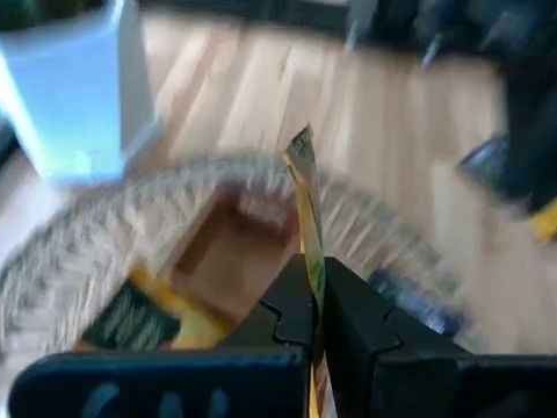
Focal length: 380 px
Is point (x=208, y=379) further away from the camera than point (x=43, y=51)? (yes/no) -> no
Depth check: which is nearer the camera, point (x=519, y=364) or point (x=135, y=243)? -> point (x=519, y=364)
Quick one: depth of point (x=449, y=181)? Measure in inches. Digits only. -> 14.8
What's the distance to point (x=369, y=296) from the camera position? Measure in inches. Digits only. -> 3.1
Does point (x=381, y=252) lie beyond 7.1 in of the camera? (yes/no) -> yes
